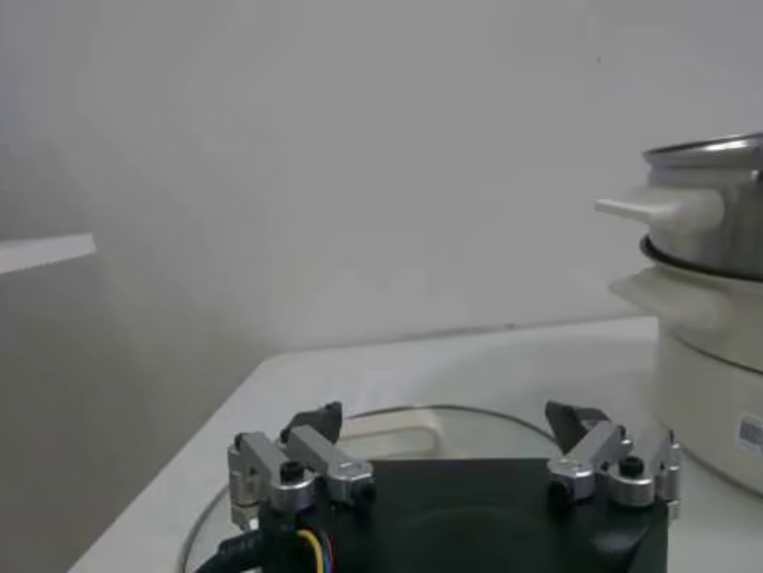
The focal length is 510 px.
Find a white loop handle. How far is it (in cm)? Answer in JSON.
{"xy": [682, 212], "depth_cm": 30.2}
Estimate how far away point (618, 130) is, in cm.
63.0
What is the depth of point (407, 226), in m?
0.677
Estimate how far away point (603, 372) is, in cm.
53.0
